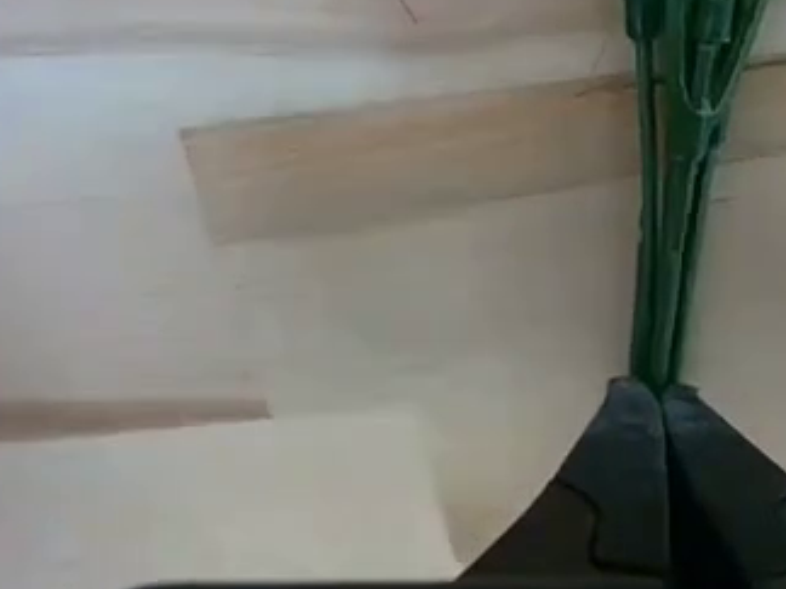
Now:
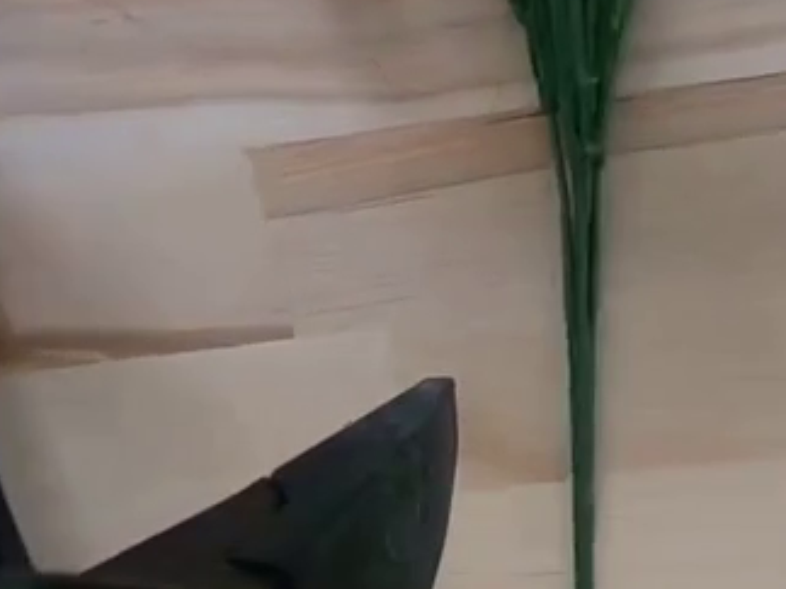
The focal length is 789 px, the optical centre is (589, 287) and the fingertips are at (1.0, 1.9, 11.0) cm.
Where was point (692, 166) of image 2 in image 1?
out of view
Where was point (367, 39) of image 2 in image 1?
out of view
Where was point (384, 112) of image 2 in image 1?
[406, 71]
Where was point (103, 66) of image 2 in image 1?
out of view
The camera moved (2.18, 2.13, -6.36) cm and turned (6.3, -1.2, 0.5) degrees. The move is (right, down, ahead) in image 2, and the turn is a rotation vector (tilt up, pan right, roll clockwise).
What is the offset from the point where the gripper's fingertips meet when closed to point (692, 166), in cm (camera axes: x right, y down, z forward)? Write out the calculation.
Same point in image 1: out of view, so can't triangulate
Depth by eye ≈ 16.8 cm
Right of the camera = (x - centre x) · depth / focal length = (692 - 589) · 16.8 / 789 = 2.2 cm
Down from the camera = (y - centre y) · depth / focal length = (166 - 287) · 16.8 / 789 = -2.6 cm
Offset = (right, down, depth) - fingertips = (2.2, -2.6, 16.8) - (1.0, 1.9, 11.0) = (1.2, -4.5, 5.8) cm
Between the fingers? no
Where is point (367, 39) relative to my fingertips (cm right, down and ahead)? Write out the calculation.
Same point in image 1: out of view, so can't triangulate
Depth by eye ≈ 16.3 cm
Right of the camera = (x - centre x) · depth / focal length = (367 - 589) · 16.3 / 789 = -4.6 cm
Down from the camera = (y - centre y) · depth / focal length = (39 - 287) · 16.3 / 789 = -5.1 cm
Offset = (right, down, depth) - fingertips = (-4.6, -5.1, 16.3) - (1.0, 1.9, 11.0) = (-5.6, -7.0, 5.3) cm
Between the fingers? no
